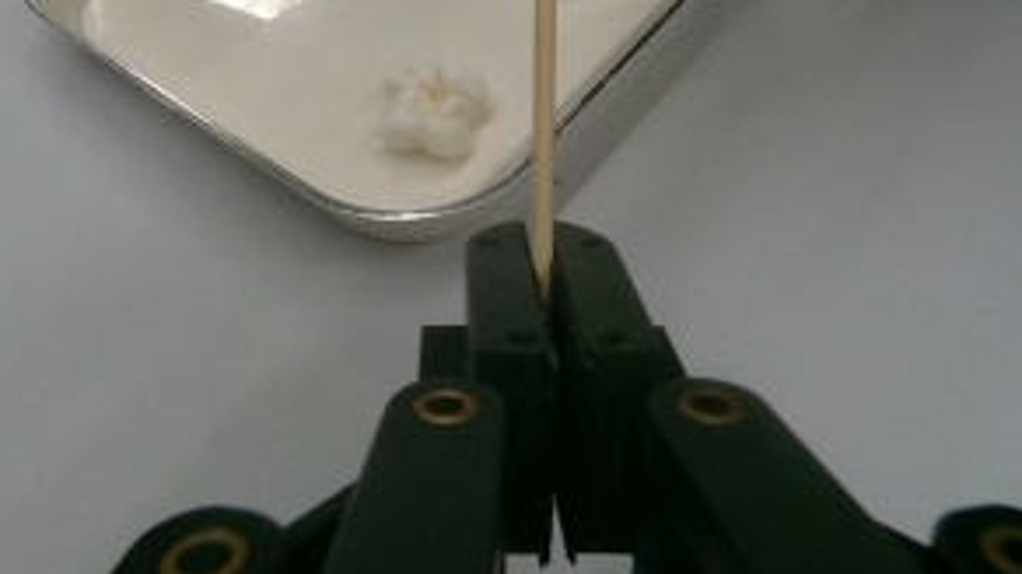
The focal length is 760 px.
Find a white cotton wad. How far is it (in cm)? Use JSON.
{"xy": [435, 110], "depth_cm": 17.1}
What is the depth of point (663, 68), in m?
0.194
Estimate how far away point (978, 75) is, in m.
0.190
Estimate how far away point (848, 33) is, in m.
0.200
